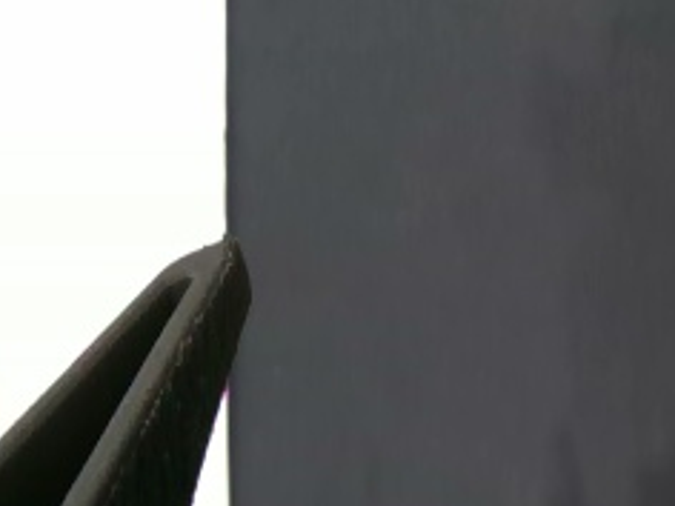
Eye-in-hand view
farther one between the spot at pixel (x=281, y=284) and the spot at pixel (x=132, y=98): spot at pixel (x=132, y=98)
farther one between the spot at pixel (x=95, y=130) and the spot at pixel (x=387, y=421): spot at pixel (x=95, y=130)
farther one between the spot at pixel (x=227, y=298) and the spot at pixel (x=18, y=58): spot at pixel (x=18, y=58)
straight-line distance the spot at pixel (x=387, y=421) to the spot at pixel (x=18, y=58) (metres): 1.287
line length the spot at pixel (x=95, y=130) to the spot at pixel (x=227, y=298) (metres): 1.445
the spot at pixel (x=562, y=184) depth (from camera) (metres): 0.457
